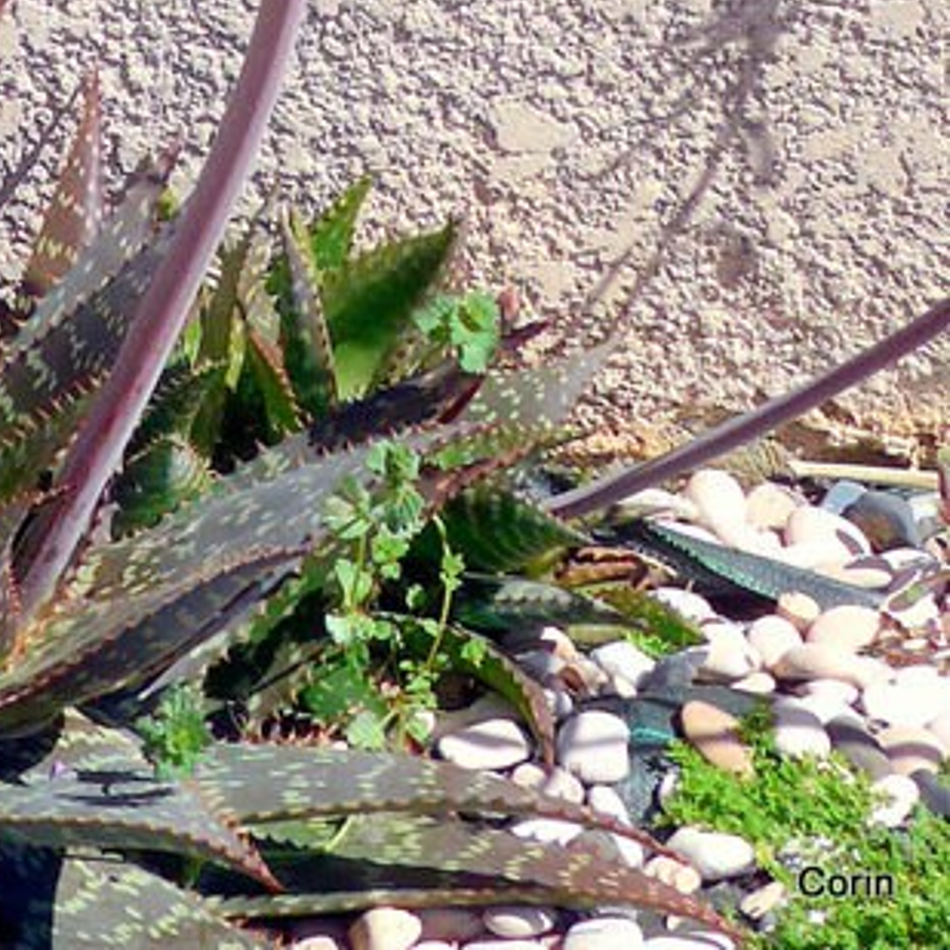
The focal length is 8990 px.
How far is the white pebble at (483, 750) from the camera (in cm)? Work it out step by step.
Opposite edges: (441, 758), (526, 737)
True span: about 3.6 cm
Span in pixels = sqrt((526 - 441)^2 + (758 - 737)^2) = 88 px
Distance = focal length * true span / span in pixels = 8990 * 3.6 / 88 = 367.8 cm
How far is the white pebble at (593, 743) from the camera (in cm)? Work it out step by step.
Opposite edges: (593, 709), (593, 786)
True span: about 3.1 cm
Span in pixels = 786 - 709 = 77 px
Distance = focal length * true span / span in pixels = 8990 * 3.1 / 77 = 361.9 cm
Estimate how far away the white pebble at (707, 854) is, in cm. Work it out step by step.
Opposite edges: (667, 846), (756, 864)
True span: about 3.7 cm
Span in pixels = sqrt((756 - 667)^2 + (864 - 846)^2) = 91 px
Distance = focal length * true span / span in pixels = 8990 * 3.7 / 91 = 365.5 cm
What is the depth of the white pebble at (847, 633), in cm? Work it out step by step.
Opposite edges: (808, 630), (880, 630)
True span: about 3.0 cm
Span in pixels = 880 - 808 = 72 px
Distance = focal length * true span / span in pixels = 8990 * 3.0 / 72 = 374.6 cm
